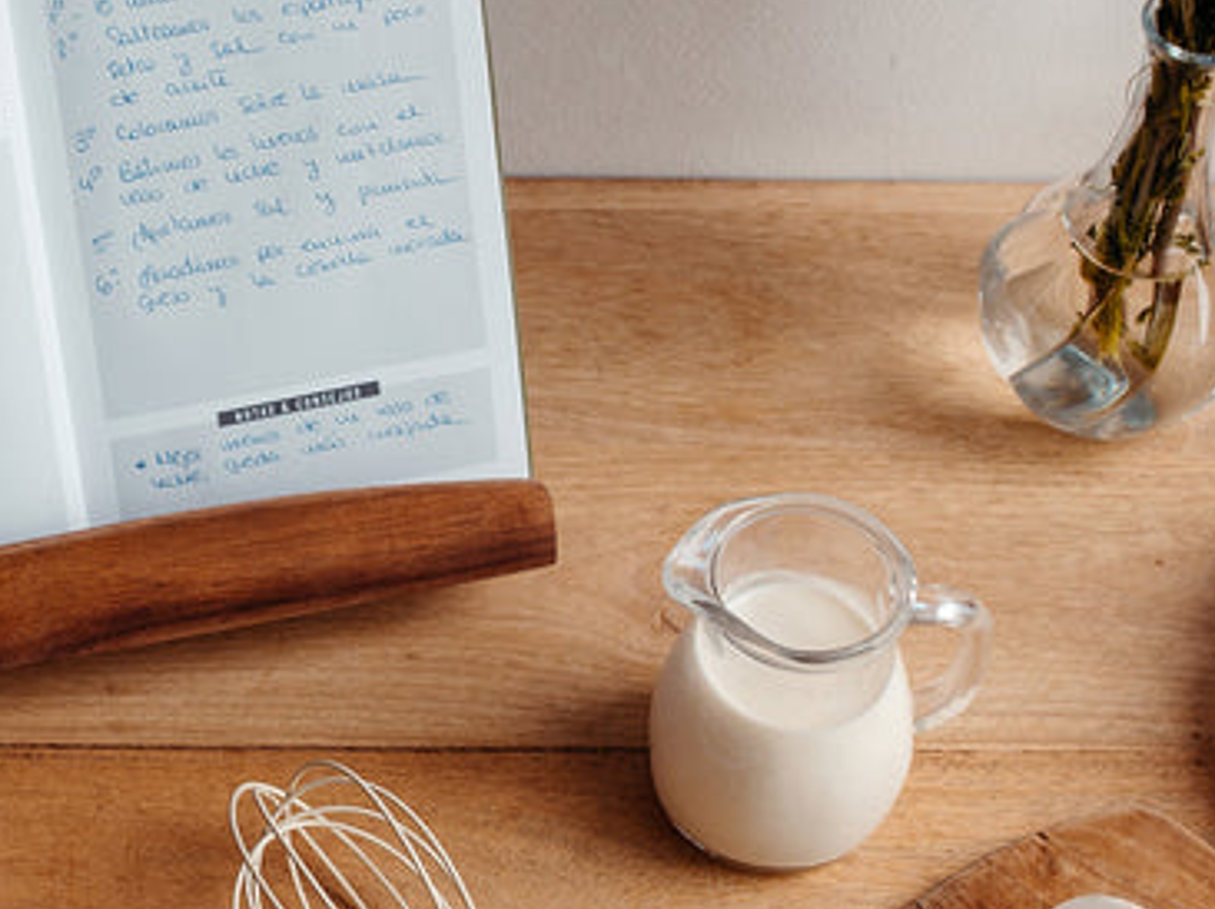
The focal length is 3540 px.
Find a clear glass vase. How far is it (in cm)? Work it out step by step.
Pixel: (1127, 267)
Endpoints: (1077, 436), (1196, 51)
Span in pixels = √((1196 - 1077)² + (436 - 51)²) = 403 px
Actual span ≈ 13.0 cm
Depth = focal length × actual span / span in pixels = 3540 × 13.0 / 403 = 114.2 cm
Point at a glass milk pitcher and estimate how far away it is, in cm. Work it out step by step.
Pixel: (798, 678)
Endpoints: (751, 864), (841, 502)
Span in pixels = √((841 - 751)² + (864 - 502)²) = 373 px
Actual span ≈ 10.8 cm
Depth = focal length × actual span / span in pixels = 3540 × 10.8 / 373 = 102.5 cm
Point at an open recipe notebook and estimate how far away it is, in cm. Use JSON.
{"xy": [24, 223], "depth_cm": 108.3}
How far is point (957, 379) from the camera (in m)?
1.195
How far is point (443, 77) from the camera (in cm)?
109.7
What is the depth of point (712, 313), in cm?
121.6
